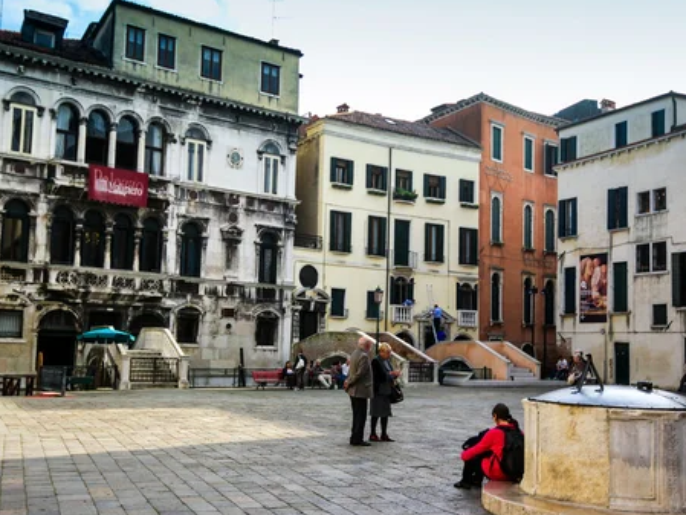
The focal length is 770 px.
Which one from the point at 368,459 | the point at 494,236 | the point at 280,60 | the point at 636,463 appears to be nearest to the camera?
the point at 636,463

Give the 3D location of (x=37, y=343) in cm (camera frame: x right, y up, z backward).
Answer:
(-1170, -328, -2925)

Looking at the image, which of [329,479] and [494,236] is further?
[494,236]

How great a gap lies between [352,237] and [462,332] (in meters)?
8.32

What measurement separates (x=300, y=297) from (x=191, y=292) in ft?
19.2

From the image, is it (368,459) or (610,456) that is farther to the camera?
(368,459)

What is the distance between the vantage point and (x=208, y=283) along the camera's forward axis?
3353 cm

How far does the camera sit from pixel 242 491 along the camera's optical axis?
25.7 ft

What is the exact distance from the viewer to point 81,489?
7698mm

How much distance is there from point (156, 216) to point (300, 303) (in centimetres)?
824

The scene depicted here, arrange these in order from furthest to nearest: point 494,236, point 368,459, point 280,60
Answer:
point 494,236, point 280,60, point 368,459

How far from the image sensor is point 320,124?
38.6 m

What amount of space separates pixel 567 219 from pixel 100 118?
2199 centimetres

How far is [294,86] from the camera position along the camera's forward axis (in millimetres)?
36924

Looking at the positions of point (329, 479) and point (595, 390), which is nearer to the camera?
point (595, 390)

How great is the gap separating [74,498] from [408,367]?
82.2 feet

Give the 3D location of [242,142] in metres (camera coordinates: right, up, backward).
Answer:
(-4.61, 5.24, -35.04)

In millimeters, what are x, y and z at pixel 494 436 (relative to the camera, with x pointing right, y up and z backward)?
(1584, -1872, -8048)

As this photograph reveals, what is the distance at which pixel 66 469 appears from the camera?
8.84 metres

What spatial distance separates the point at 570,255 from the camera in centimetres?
3690

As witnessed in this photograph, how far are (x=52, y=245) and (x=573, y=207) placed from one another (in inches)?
931

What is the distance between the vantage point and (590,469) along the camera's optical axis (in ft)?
21.3

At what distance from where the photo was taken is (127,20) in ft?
105
